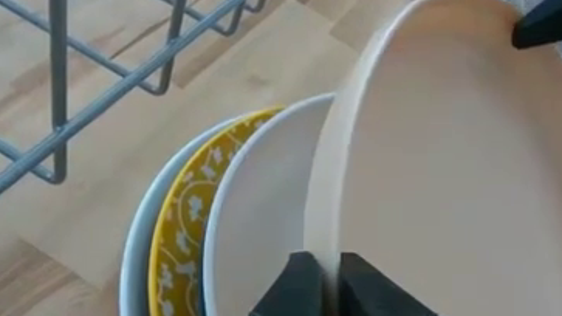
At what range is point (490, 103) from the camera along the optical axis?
19.2cm

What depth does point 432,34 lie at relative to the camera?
17.1cm

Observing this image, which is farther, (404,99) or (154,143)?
(154,143)

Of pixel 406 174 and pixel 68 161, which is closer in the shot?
pixel 406 174

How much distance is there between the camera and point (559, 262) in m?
0.200

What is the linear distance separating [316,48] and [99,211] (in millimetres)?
208

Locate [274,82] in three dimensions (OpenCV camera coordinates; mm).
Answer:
(-4, -49, 332)

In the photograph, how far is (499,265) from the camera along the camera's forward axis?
181 millimetres

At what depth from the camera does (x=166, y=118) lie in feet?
0.922

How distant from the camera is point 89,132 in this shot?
0.257 m

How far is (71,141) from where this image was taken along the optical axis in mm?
250

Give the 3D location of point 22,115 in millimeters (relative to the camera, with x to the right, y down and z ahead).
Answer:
(-129, -21, 251)

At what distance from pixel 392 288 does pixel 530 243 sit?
0.136m

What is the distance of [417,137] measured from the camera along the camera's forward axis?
0.165 metres

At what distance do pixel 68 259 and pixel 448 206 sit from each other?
0.154m

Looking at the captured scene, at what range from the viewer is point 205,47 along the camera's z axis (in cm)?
33.2

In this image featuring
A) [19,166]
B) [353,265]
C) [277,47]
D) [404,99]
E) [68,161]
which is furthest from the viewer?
[277,47]

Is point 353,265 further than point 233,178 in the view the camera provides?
No

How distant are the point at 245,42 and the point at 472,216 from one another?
0.219m

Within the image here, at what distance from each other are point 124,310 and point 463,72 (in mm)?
148

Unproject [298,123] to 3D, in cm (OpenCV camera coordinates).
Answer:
(0.7, -1.4, 21.1)

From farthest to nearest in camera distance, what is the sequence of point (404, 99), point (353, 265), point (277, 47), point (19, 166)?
point (277, 47) → point (404, 99) → point (19, 166) → point (353, 265)

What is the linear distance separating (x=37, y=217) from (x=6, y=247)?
0.018 m
